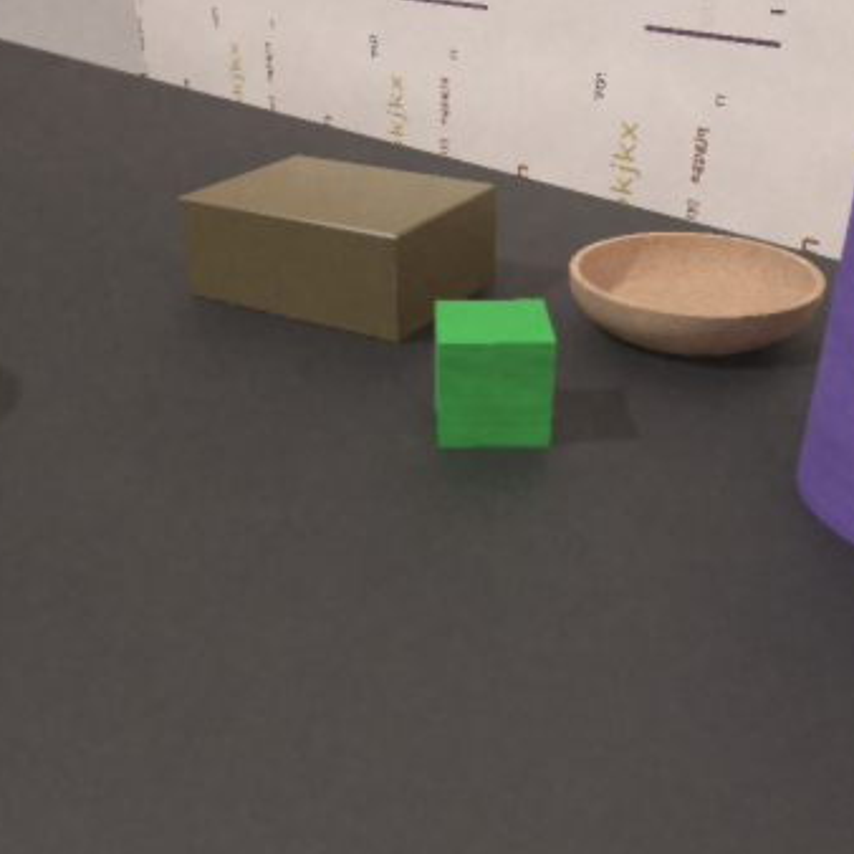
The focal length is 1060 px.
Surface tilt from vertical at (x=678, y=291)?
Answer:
approximately 90°
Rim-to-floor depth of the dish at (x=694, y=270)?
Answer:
approximately 0.013 meters
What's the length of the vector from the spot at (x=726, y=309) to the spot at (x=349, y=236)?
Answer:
approximately 0.126 meters
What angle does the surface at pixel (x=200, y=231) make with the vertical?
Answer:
approximately 0°
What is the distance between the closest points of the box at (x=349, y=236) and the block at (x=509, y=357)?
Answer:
approximately 0.040 meters
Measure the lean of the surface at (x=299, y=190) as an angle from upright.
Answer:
approximately 90°
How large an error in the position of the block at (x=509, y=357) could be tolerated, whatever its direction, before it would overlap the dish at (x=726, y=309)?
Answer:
approximately 0.038 meters
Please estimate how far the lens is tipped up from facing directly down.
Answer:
approximately 62°
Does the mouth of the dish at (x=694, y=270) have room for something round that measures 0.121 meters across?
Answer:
no
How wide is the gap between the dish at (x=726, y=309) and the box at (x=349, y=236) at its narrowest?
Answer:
approximately 0.034 meters
